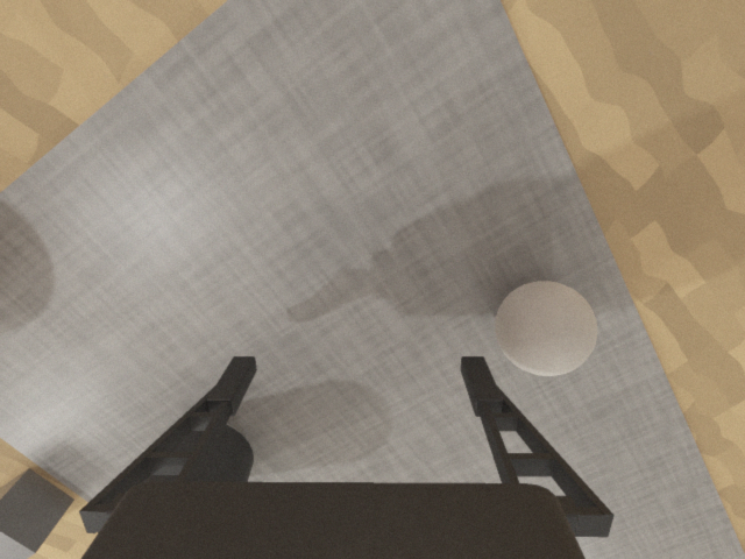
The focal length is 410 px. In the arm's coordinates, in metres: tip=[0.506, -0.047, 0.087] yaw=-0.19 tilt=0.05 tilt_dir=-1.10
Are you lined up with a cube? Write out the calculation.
Cube: at (29, 514)
Where the gripper would land: (359, 324)
Error right in the picture ≈ -0.192 m
Error up in the picture ≈ -0.109 m
Picture right, in the arm's axes = (cos(yaw), sin(yaw)) = (cos(-0.19), sin(-0.19)) = (0.982, -0.189)
Picture up, in the arm's axes = (-sin(yaw), cos(yaw)) = (0.189, 0.982)
Move = error right × picture right + error up × picture up = -0.192 × (0.982, -0.189) + (-0.109) × (0.189, 0.982) = (-0.209, -0.071) m
Goal = tip + move = (0.506, -0.047) + (-0.209, -0.071) = (0.297, -0.118) m
Length of the move = √((-0.209)² + (-0.071)²) = 0.221 m
Lined up (within 0.02 m)? 0.221 ≥ 0.02, so no
